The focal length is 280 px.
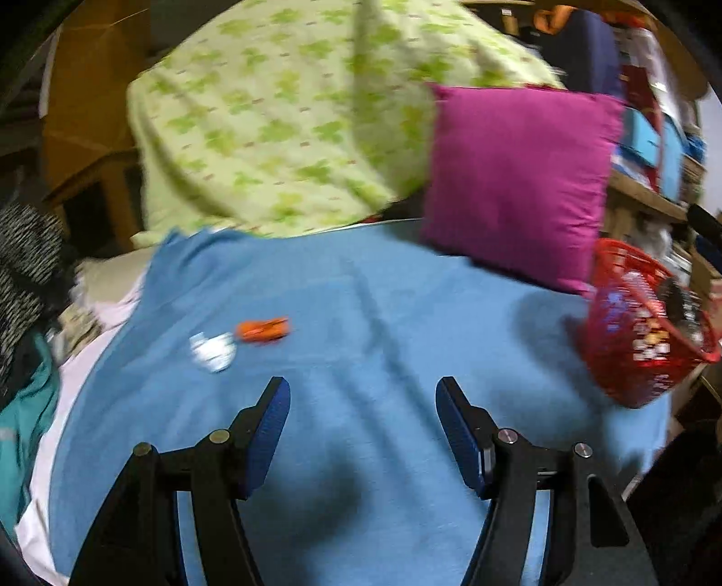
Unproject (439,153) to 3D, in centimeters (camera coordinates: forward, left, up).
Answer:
(48.0, -15.2, 27.2)

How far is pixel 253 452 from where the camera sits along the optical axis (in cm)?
6.8

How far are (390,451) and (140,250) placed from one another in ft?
2.96

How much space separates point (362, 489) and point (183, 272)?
22.78 inches

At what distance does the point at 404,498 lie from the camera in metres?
0.18

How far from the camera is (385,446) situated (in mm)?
218

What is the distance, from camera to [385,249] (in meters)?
0.59

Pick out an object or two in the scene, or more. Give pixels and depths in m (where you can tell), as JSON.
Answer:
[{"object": "small crumpled orange wrapper", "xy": [264, 329], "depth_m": 0.357}, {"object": "blue blanket", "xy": [361, 316], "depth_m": 0.385}, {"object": "magenta cushion", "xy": [520, 180], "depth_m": 0.364}, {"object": "red mesh basket", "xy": [611, 361]}, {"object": "crumpled white scrap", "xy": [213, 350], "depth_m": 0.312}, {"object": "pale green patterned quilt", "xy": [280, 125], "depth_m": 0.837}]

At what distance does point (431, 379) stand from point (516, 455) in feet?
0.73

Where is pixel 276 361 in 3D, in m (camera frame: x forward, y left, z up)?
(0.328, 0.106, -0.084)

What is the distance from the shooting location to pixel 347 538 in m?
0.15

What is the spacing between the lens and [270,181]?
849 millimetres

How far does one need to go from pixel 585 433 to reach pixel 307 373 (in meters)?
0.32

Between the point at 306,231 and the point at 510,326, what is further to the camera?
the point at 306,231

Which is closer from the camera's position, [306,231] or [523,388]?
[523,388]

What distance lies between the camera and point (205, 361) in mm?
312

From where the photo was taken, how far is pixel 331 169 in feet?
2.90

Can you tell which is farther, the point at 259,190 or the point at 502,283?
the point at 259,190
